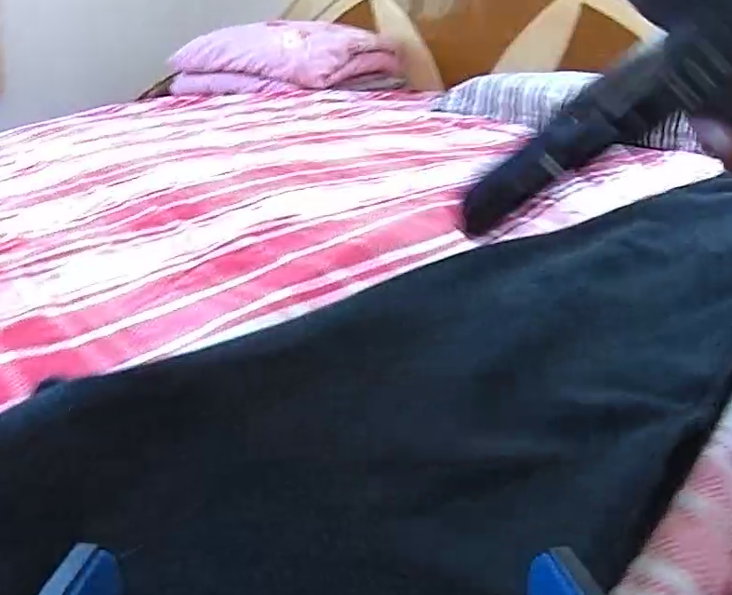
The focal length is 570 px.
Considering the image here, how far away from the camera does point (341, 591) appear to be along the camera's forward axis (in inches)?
5.11

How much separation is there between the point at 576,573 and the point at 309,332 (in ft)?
0.492

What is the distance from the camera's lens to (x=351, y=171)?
0.553 metres

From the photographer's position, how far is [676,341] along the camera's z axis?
0.833 ft

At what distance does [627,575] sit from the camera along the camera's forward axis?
15.3 cm

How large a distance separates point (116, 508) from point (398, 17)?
1702 mm

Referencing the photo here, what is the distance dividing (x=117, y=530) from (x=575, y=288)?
25.0 cm

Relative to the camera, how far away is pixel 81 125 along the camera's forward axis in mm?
1076

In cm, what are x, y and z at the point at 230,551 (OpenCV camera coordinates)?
(-3.5, 6.6, 13.5)

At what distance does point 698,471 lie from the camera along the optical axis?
19.2 cm

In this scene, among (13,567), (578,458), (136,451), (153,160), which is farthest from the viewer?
(153,160)

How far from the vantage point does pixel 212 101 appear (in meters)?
1.310

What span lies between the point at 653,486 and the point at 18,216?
19.84 inches

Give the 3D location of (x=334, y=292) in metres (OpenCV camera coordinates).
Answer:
(-0.016, -0.002, 0.290)

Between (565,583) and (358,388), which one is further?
(358,388)

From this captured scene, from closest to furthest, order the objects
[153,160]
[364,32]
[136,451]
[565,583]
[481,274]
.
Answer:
[565,583] → [136,451] → [481,274] → [153,160] → [364,32]

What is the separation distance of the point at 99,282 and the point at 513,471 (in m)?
0.247

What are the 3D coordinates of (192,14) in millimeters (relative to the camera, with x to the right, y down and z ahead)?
(-754, -1339, 2323)

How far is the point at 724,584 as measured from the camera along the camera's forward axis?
153 mm

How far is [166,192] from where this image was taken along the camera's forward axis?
0.480m

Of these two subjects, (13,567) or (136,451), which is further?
(136,451)

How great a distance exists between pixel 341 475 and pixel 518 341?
0.112 meters
